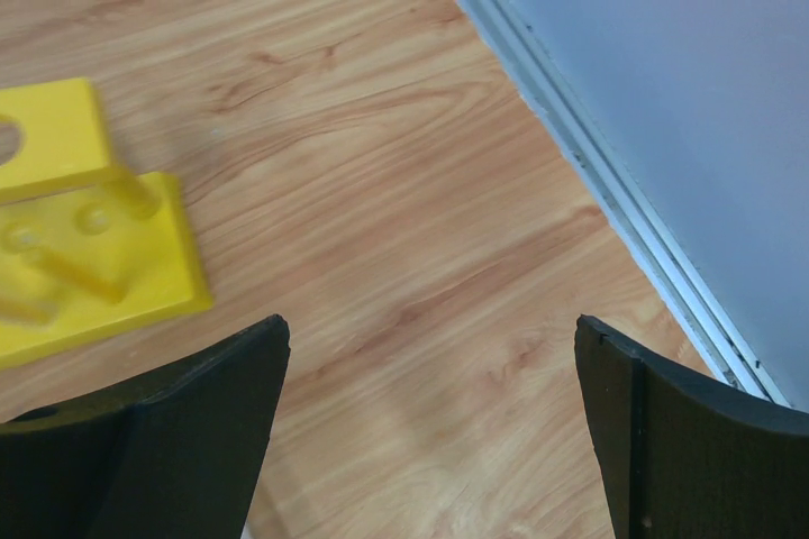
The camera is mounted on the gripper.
Relative to my gripper, is the yellow holder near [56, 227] on the left or the right? -> left
Tell me the along-axis distance from the gripper's tips to the yellow holder. In cm, please. Roughly is fine. Number only. -> 8
